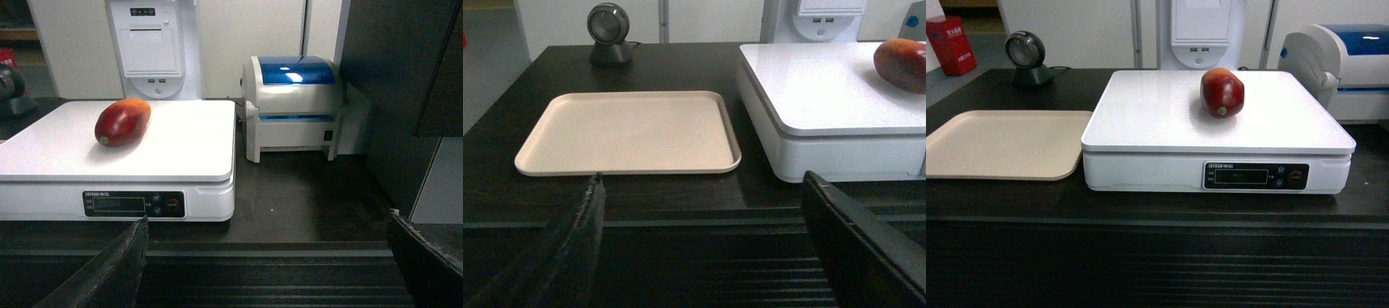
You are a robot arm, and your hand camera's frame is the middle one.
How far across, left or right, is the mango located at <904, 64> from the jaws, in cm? About 27.7 cm to the right, I think.
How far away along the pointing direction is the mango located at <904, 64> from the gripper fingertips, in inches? The mango located at <904, 64> is 11.9 in ahead.
